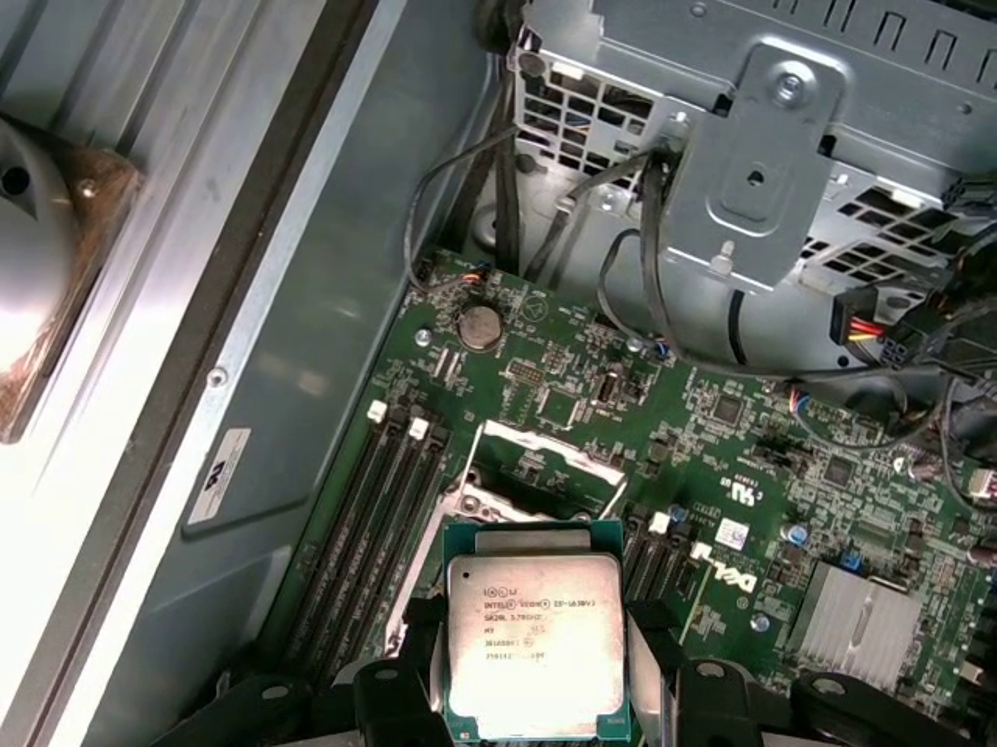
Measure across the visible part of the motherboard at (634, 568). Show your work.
True span ≈ 30.4 cm
Endpoints: (339, 448), (958, 700)
Apparent span = sqrt((958 - 339)^2 + (700 - 448)^2) = 668 px
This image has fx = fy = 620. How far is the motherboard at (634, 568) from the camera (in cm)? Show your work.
Distance from the camera = focal length * true span / apparent span = 620 * 30.4 / 668 = 28.2 cm
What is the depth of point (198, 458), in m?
0.15
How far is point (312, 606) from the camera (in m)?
0.29
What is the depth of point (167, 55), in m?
0.34
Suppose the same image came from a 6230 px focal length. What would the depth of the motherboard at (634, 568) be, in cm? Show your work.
Distance from the camera = focal length * true span / apparent span = 6230 * 30.4 / 668 = 283.5 cm
